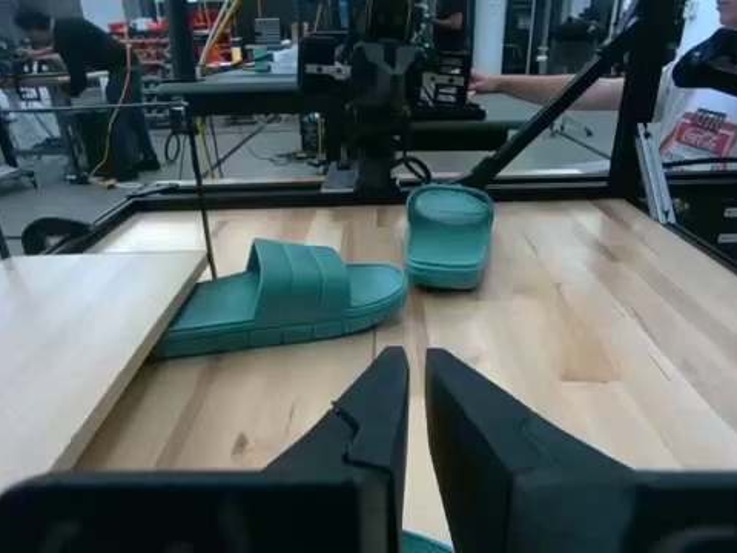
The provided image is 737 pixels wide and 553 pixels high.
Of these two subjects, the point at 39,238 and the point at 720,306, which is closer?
the point at 720,306

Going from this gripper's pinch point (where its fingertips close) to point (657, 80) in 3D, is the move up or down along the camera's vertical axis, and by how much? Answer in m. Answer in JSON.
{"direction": "up", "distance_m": 0.257}

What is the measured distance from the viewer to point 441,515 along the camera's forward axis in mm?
231

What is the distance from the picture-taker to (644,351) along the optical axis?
0.323 meters

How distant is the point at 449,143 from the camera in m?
0.718

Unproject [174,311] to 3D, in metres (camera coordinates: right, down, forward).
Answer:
(-0.131, 0.023, 0.335)

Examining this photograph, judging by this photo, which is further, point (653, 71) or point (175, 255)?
point (653, 71)

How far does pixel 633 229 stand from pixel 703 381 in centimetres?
21.1

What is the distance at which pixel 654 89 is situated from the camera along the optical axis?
603mm

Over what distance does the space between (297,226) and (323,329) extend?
0.216 meters

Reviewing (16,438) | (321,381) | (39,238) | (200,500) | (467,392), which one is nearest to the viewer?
(200,500)

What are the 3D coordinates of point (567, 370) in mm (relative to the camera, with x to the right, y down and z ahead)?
(125, 59, 311)

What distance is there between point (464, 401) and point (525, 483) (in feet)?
0.077

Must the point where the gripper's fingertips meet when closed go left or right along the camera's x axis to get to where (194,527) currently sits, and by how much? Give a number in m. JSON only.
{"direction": "left", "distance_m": 0.023}

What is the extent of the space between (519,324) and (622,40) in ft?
1.425

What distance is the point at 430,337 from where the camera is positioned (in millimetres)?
348

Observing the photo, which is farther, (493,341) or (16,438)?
(493,341)

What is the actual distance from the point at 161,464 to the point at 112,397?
1.77 inches

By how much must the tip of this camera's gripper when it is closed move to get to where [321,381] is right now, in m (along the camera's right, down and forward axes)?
(-0.040, 0.046, 0.204)

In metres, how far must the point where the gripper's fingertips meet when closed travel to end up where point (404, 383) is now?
0.022

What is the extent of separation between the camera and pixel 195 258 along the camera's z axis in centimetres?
37.2

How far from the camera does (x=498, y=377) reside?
0.308 metres

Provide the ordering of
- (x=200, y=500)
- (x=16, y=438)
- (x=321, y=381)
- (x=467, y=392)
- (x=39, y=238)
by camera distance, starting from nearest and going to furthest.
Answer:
(x=200, y=500), (x=467, y=392), (x=16, y=438), (x=321, y=381), (x=39, y=238)

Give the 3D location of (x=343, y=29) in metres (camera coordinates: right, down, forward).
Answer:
(-0.027, -0.264, 0.534)

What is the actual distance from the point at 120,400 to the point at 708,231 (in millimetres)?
723

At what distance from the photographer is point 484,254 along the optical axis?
16.53 inches

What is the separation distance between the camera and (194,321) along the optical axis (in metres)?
0.341
